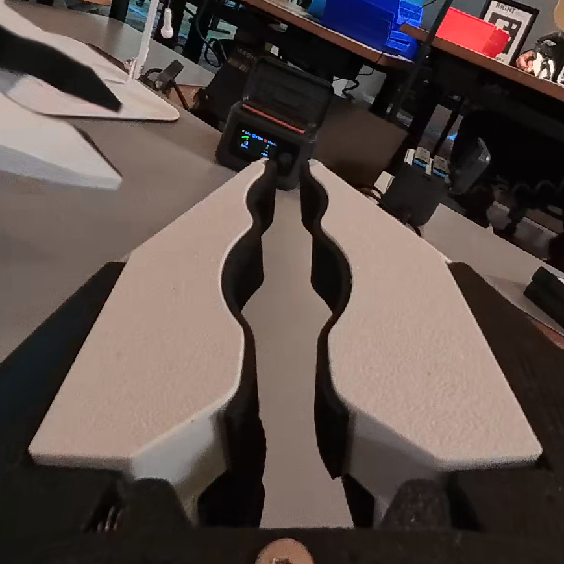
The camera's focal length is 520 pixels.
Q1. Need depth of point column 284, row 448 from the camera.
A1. 216 millimetres.

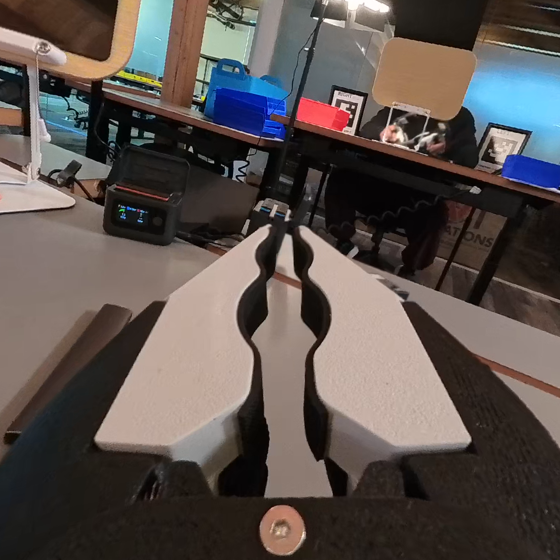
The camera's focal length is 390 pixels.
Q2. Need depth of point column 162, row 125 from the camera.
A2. 2082 millimetres.

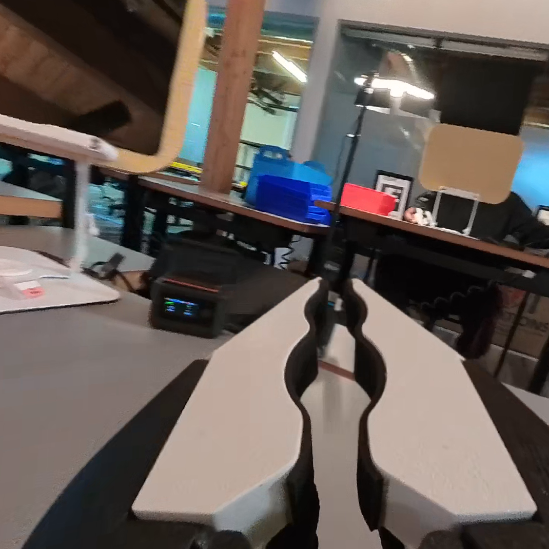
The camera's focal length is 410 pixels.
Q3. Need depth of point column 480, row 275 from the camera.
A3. 1475 millimetres.

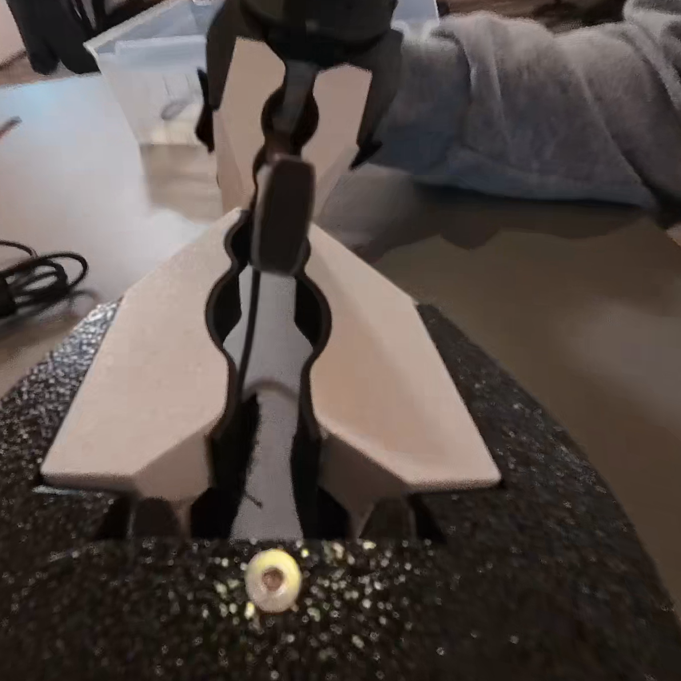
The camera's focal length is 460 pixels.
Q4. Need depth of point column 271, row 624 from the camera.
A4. 52 millimetres.

